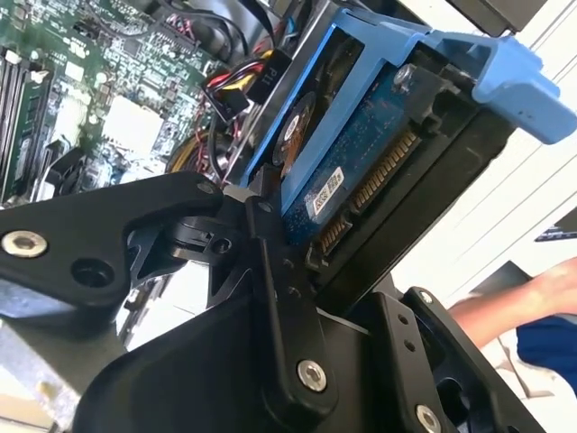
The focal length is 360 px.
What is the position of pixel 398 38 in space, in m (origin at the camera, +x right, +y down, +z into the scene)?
(0.032, -0.051, 0.103)

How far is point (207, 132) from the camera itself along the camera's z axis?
0.939 ft

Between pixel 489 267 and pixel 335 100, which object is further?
pixel 489 267

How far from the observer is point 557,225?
513mm

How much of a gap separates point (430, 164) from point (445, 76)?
22mm

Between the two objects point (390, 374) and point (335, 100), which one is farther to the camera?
point (335, 100)

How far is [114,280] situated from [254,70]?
0.114 metres

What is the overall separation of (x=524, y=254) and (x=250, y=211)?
591 millimetres

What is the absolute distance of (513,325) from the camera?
0.587 m

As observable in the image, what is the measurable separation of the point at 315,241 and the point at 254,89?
7.3 cm

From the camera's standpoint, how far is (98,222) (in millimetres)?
76

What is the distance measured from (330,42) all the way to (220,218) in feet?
0.328

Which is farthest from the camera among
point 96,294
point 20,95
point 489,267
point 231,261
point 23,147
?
point 489,267

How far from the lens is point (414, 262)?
0.439 m

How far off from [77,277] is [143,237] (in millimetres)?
29

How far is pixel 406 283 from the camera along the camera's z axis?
45.9 cm

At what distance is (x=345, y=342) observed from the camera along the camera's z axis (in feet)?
0.291

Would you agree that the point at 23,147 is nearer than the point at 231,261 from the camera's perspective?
No

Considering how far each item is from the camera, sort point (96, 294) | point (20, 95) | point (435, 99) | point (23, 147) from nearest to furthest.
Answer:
point (96, 294)
point (435, 99)
point (20, 95)
point (23, 147)

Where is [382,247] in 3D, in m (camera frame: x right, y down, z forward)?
(0.026, 0.009, 0.097)

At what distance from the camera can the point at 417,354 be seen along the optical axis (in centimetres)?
8.7

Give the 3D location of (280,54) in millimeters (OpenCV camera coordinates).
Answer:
(-3, -63, 140)

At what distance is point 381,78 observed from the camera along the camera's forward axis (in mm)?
107
